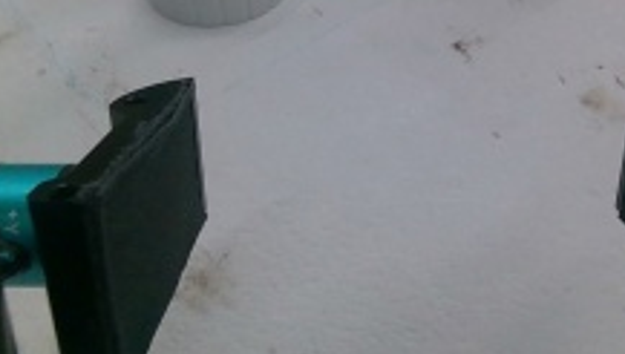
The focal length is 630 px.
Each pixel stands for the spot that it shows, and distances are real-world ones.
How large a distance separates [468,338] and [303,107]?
3.63 inches

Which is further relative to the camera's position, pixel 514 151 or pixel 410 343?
pixel 514 151

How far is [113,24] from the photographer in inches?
9.50

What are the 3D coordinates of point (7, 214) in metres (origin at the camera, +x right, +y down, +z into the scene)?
(-0.038, 0.004, 0.081)

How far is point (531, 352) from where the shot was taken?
15.7 centimetres

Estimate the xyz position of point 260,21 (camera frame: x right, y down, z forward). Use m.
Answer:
(-0.020, -0.061, 0.240)

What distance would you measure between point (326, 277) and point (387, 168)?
4.2 cm

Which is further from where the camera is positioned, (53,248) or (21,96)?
(21,96)

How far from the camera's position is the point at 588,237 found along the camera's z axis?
176 mm

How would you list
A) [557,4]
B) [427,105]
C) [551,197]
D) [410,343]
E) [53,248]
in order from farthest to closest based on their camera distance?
[557,4], [427,105], [551,197], [410,343], [53,248]

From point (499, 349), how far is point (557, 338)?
0.015m

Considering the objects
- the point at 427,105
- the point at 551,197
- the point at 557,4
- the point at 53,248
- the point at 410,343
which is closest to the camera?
the point at 53,248

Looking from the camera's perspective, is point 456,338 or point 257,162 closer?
point 456,338

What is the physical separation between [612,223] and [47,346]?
0.508 feet

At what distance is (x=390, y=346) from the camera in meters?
0.160

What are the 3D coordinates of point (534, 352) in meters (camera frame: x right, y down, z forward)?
(0.056, 0.044, 0.157)

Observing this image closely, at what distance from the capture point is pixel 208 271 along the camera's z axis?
6.88 inches

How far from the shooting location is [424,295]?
0.168 meters

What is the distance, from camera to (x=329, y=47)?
22.9 centimetres

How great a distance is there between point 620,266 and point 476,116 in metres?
0.065

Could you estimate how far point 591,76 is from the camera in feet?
0.709

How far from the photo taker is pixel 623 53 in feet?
0.730
